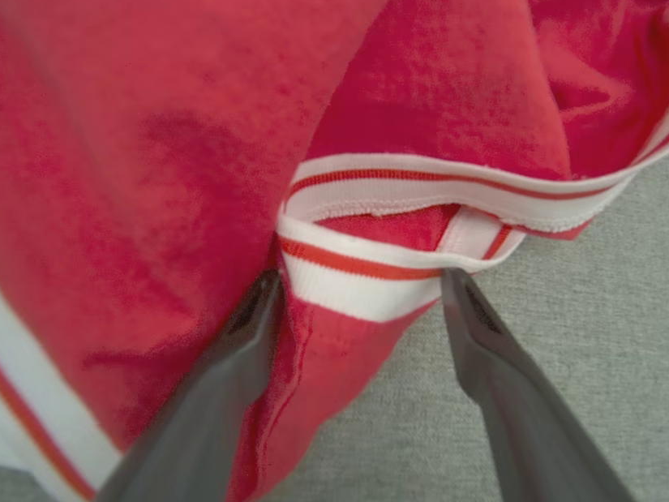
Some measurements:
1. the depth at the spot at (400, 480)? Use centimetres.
Roughly 10.7 centimetres
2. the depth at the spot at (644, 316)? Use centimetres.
Roughly 14.1 centimetres
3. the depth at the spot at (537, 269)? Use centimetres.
Roughly 13.6 centimetres
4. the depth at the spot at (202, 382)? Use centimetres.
Roughly 7.3 centimetres
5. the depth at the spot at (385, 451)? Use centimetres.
Roughly 10.8 centimetres
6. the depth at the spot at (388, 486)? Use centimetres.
Roughly 10.6 centimetres
